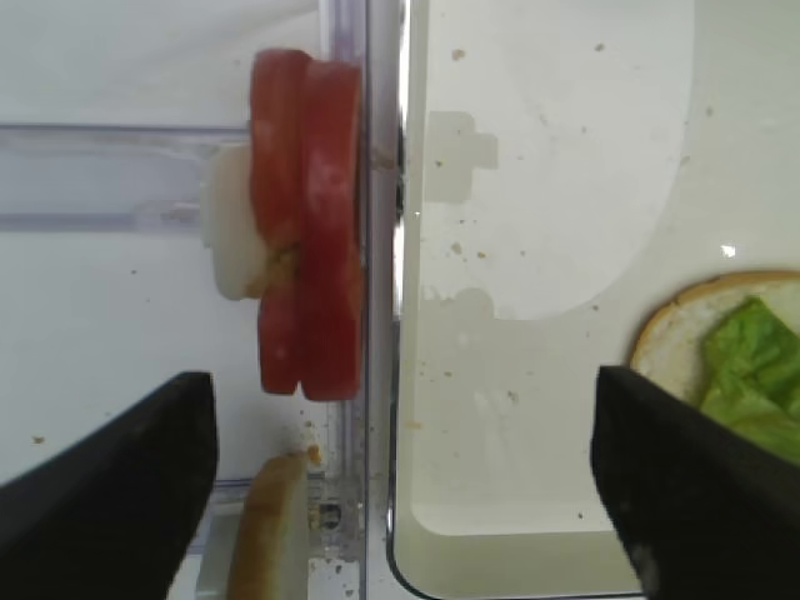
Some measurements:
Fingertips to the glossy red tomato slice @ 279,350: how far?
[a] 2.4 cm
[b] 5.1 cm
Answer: [b] 5.1 cm
